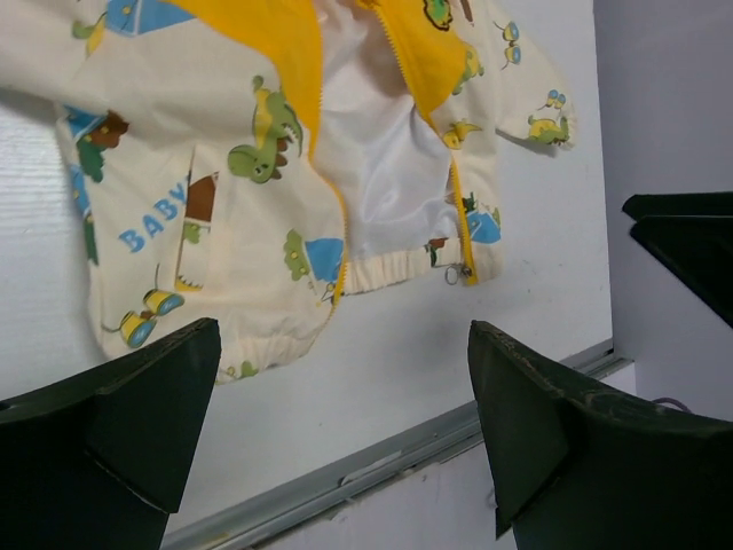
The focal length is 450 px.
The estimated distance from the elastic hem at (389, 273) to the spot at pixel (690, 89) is 575 mm.
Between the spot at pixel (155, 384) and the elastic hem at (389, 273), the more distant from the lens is the elastic hem at (389, 273).
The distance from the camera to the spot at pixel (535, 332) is 569 mm.
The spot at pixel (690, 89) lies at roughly 639 mm from the camera.
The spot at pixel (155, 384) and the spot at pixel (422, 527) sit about 414 mm from each other.
